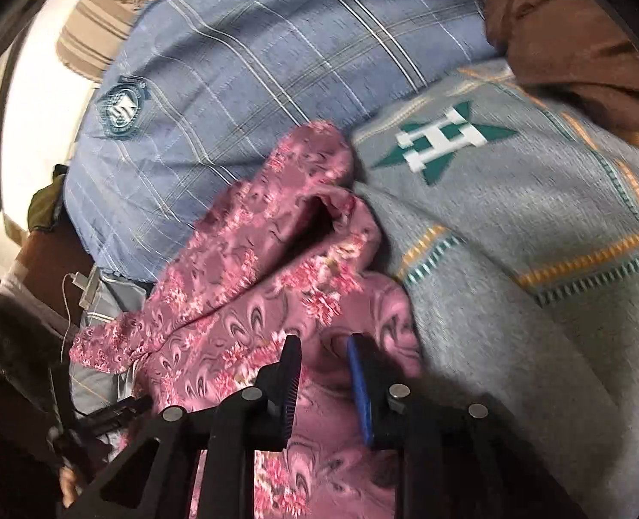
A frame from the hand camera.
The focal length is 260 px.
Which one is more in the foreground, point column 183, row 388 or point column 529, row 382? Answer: point column 529, row 382
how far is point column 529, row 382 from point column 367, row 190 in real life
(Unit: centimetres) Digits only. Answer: 13.8
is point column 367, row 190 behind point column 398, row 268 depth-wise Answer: Yes
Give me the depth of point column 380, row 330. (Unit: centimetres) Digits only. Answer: 10.7
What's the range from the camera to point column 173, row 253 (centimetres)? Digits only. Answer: 49.2
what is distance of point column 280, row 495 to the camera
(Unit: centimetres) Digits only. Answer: 9.7
